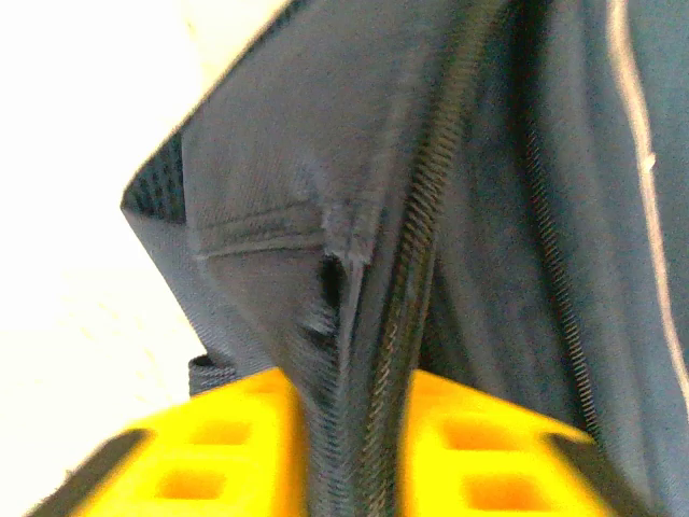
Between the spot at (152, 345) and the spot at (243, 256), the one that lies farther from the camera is the spot at (152, 345).
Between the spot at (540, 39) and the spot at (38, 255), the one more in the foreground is the spot at (38, 255).
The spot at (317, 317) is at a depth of seven centimetres.
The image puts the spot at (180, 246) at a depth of thirteen centimetres.
